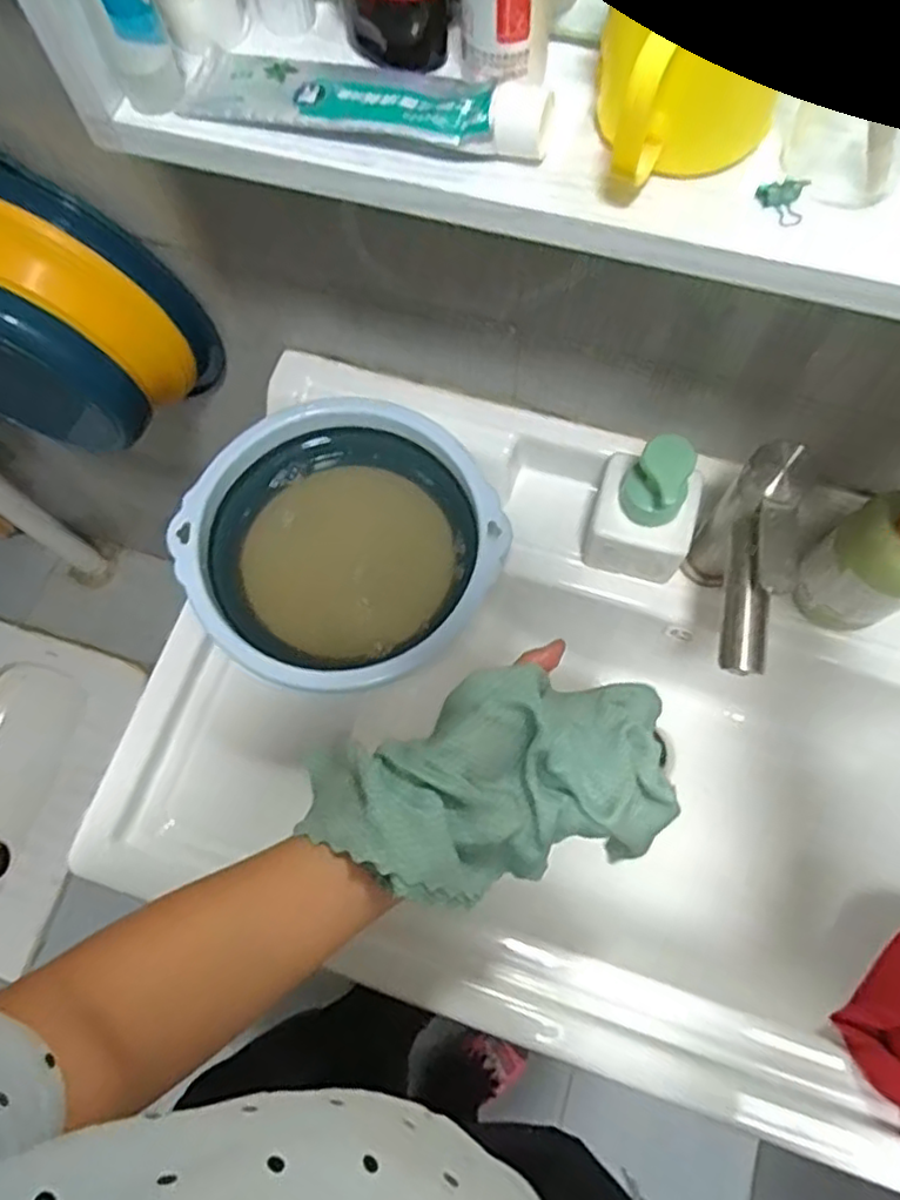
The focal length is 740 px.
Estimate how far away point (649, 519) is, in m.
0.528
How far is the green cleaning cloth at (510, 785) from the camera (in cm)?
42.3
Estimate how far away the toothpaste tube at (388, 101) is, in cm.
32.3
